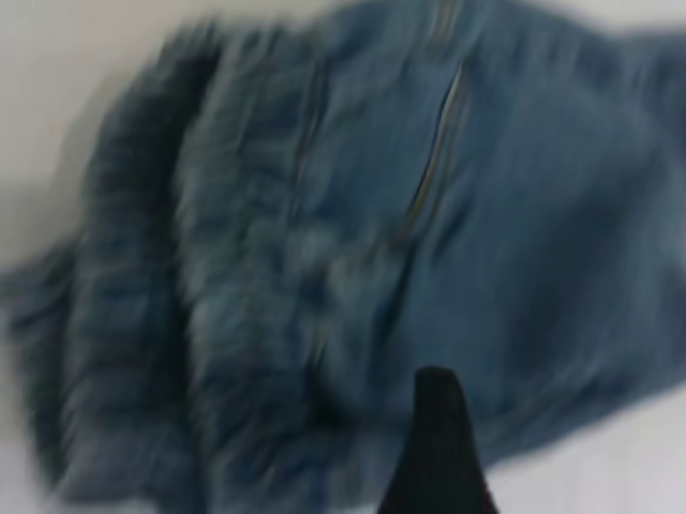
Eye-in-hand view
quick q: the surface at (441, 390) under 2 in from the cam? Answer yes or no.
No
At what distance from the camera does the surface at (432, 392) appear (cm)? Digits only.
11.4
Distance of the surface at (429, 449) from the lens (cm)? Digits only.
9.6
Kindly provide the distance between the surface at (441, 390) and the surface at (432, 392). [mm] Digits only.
2
